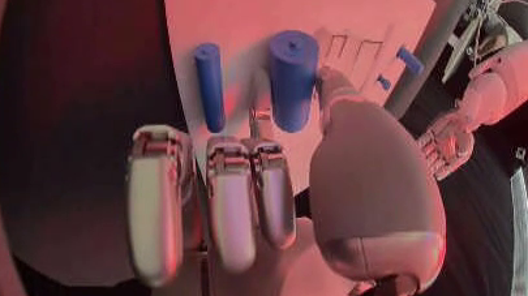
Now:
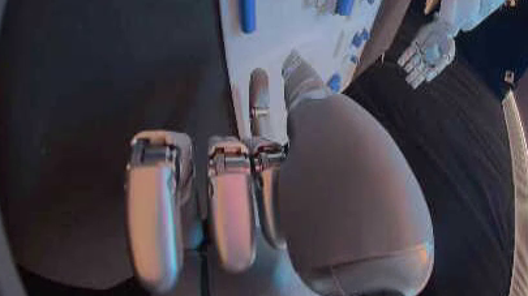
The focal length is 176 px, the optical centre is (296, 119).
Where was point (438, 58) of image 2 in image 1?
[454, 154]
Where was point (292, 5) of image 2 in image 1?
hidden
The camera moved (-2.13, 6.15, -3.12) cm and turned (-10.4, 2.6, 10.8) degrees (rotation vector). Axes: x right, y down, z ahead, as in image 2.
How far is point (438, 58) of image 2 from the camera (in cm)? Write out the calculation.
Match in image 1: (454, 154)
Lens distortion: too large to triangulate
Depth: about 32.1 cm
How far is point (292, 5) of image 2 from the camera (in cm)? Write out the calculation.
Match in image 1: hidden, so can't triangulate
Depth: about 18.4 cm
